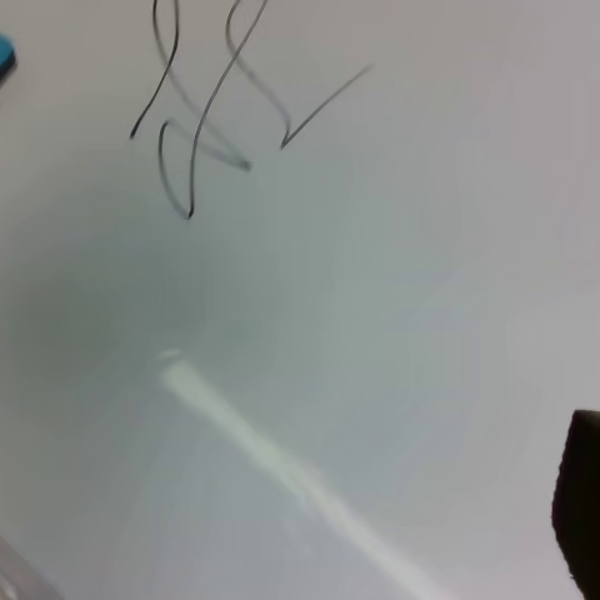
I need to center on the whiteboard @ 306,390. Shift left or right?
Right
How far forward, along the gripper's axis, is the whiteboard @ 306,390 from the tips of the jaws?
29.7 centimetres
